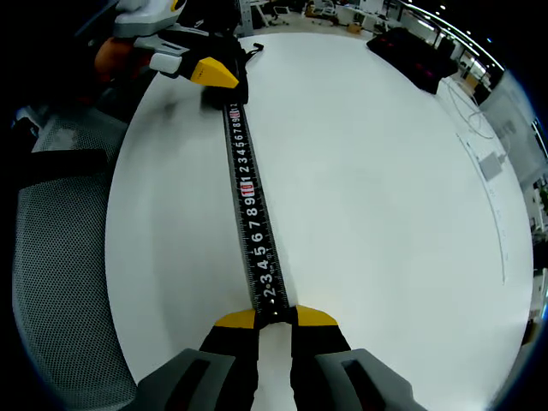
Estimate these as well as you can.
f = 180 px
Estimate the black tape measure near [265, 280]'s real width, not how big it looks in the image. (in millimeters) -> 22 millimeters
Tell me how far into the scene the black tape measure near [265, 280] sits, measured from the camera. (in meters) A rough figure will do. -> 0.11 meters
